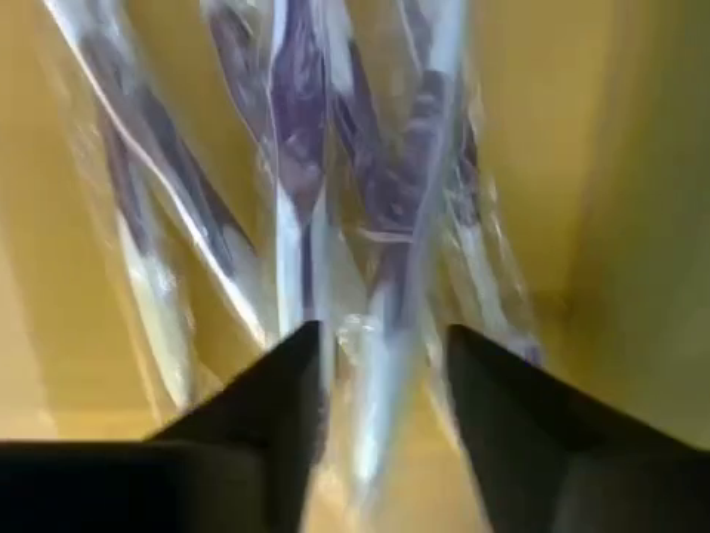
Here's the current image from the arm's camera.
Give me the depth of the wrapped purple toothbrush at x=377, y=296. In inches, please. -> 5.7 inches
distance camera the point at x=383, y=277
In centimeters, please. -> 14.3 centimeters
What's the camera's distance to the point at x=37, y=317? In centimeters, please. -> 14.5 centimeters
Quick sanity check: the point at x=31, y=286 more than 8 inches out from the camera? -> No
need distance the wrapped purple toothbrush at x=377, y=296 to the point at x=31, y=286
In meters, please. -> 0.104 meters
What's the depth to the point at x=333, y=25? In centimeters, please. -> 12.1 centimeters
